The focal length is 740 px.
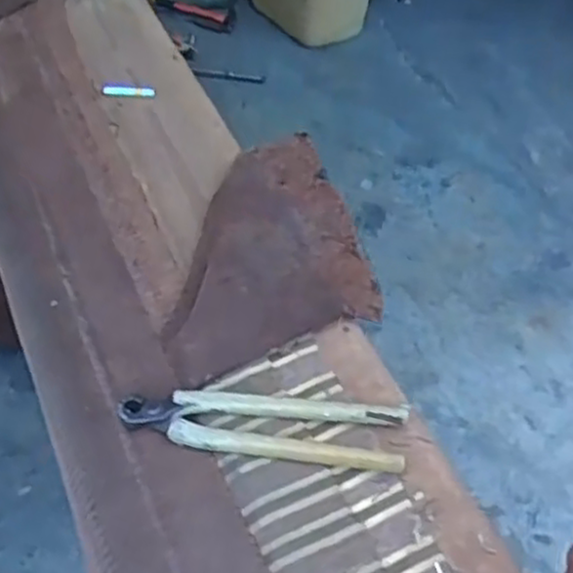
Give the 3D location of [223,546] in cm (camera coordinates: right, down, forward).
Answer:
(-4.6, 18.8, 54.2)

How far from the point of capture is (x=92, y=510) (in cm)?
56.4

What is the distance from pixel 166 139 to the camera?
0.771 metres

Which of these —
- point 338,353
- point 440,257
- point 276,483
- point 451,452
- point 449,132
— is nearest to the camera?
point 276,483

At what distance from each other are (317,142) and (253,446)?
135.9cm

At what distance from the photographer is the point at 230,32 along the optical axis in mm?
1981

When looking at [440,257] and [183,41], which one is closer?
[440,257]

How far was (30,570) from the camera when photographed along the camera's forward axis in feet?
4.207

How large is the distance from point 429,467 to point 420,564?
0.071 meters

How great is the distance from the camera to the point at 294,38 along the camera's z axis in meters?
2.010

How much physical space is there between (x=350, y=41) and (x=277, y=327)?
1567mm

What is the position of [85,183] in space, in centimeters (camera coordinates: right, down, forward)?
(-20.5, -10.5, 73.8)

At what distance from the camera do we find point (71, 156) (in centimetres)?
75.4

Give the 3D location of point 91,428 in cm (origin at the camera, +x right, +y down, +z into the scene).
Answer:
(-15.8, 11.4, 59.2)

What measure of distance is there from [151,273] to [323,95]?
132.4 cm

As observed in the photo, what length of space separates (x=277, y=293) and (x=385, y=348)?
0.878 metres

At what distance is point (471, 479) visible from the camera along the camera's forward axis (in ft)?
4.592

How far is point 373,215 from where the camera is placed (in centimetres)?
172.5

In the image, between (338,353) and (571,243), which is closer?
(338,353)

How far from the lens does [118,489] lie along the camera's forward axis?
1.863 feet

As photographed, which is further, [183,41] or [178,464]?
[183,41]

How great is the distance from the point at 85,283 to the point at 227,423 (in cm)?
19.6

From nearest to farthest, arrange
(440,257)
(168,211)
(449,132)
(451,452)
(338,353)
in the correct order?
1. (338,353)
2. (168,211)
3. (451,452)
4. (440,257)
5. (449,132)
